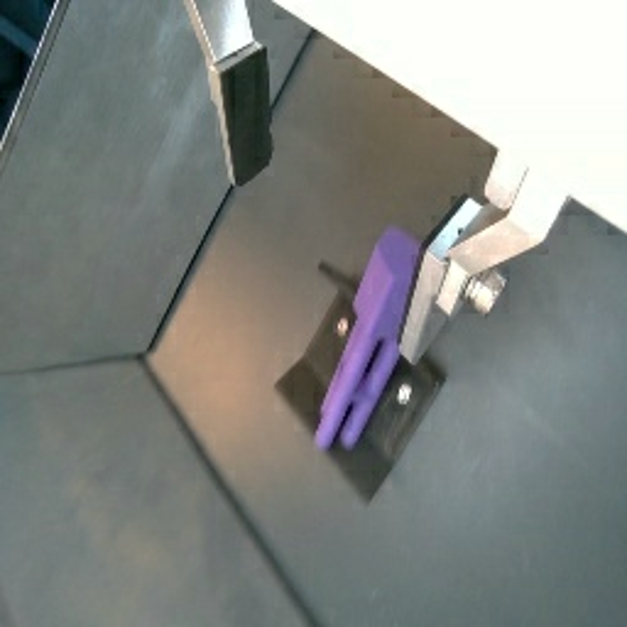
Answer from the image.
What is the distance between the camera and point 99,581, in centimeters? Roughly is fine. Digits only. 37
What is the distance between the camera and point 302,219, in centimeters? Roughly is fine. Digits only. 41
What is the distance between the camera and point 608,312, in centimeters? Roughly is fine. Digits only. 30
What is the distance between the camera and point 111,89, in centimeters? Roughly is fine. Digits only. 40
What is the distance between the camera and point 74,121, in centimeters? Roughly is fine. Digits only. 40
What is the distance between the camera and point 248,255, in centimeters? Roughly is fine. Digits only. 44
